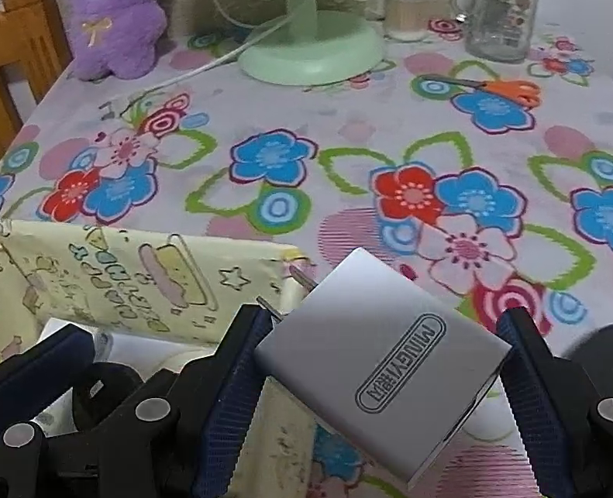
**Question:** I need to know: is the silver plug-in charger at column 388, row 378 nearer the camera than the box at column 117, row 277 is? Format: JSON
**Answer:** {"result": true}

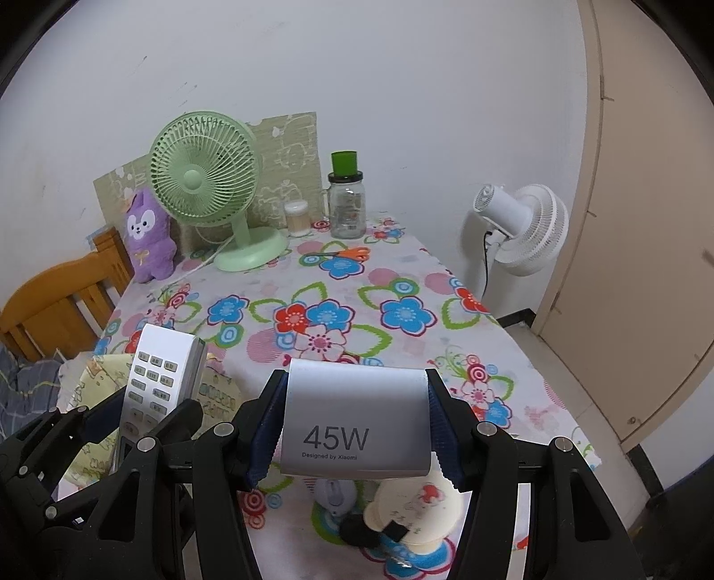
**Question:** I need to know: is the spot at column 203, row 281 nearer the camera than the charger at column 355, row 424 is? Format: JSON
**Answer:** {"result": false}

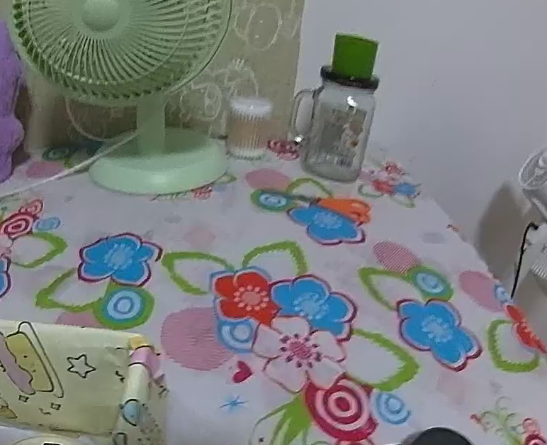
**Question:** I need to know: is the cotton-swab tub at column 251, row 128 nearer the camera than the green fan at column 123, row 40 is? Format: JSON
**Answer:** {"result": false}

